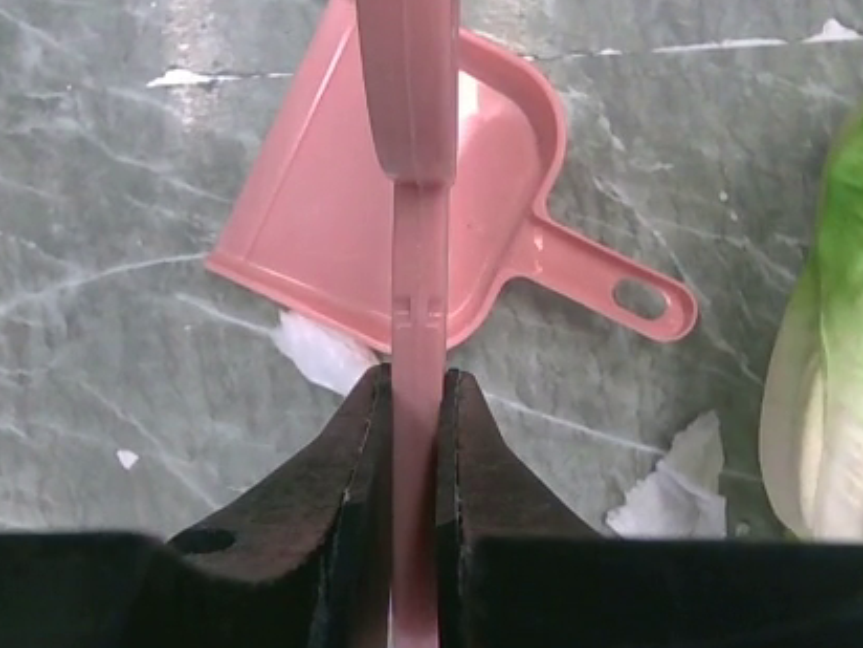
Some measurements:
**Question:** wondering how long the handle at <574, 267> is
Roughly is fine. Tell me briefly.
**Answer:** It comes to about 81 mm.

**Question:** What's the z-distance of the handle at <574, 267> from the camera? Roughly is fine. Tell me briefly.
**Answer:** It's 354 mm away.

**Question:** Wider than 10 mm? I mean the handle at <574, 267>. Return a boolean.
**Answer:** true

